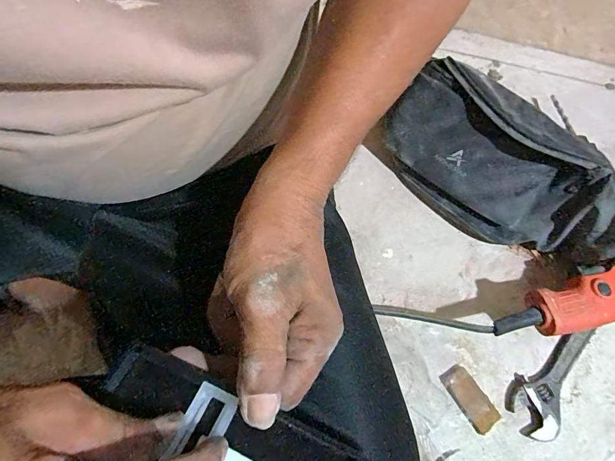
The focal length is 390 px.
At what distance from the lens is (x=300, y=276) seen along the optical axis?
213 mm

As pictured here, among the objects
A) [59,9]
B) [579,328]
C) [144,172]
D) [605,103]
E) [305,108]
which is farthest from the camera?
[605,103]

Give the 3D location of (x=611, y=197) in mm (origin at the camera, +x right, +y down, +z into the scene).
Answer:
(317, -35, 381)

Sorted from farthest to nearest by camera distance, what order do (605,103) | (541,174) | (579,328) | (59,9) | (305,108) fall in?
1. (605,103)
2. (541,174)
3. (579,328)
4. (305,108)
5. (59,9)

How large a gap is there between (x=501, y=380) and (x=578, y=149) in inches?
10.27

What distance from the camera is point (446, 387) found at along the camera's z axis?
0.409 m

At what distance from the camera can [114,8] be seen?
176mm

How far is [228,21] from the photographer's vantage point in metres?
0.189

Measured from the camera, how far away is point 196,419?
0.729 feet

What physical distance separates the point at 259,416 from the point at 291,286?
0.069 m

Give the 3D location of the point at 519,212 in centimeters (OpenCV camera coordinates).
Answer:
(24.5, -2.1, 43.0)

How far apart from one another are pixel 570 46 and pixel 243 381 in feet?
2.060

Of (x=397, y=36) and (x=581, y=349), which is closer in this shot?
(x=397, y=36)

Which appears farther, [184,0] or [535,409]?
[535,409]

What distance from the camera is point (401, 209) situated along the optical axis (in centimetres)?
48.6

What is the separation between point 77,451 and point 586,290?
1.440ft

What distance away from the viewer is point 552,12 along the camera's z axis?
49.7cm

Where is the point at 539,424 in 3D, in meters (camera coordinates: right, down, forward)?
(0.237, 0.197, 0.385)

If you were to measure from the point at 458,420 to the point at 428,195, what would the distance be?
0.253 metres

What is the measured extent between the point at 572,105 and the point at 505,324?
361 mm

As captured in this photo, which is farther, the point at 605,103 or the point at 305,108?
the point at 605,103

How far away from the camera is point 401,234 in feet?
1.556

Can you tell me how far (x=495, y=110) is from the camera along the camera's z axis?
16.02 inches
